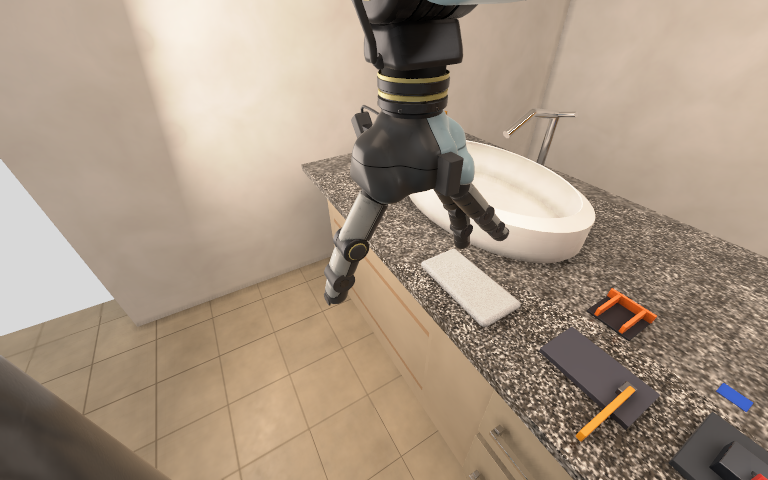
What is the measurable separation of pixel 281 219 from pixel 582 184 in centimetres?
165.0

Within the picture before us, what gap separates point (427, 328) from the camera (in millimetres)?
1099

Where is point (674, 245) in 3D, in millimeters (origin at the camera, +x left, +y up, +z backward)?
(-983, -19, -1047)

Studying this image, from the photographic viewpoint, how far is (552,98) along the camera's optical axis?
254.4 cm

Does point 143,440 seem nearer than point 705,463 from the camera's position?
No

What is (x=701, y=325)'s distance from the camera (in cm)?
79.2

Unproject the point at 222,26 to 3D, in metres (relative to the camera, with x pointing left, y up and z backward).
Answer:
(0.694, 0.917, -1.329)

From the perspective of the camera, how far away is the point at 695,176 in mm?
1932

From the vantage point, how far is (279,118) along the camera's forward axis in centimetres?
163.9

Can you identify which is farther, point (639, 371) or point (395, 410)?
point (395, 410)

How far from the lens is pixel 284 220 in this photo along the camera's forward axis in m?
1.975

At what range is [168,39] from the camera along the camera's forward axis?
126.5 cm

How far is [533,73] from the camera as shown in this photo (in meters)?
2.404

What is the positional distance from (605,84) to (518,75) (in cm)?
58.9

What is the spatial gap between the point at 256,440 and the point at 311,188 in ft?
4.426

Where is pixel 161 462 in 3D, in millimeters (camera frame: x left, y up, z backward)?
(936, -936, -1301)

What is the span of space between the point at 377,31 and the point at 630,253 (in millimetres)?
1156

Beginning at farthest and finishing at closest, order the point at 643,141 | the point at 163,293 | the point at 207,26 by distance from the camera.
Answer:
the point at 643,141, the point at 163,293, the point at 207,26

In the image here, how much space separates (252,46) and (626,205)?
1760 millimetres

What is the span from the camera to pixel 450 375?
3.474 ft

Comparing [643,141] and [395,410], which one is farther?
[643,141]

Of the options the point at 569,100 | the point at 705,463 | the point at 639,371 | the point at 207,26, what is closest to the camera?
the point at 705,463

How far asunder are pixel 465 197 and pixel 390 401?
143.7 centimetres
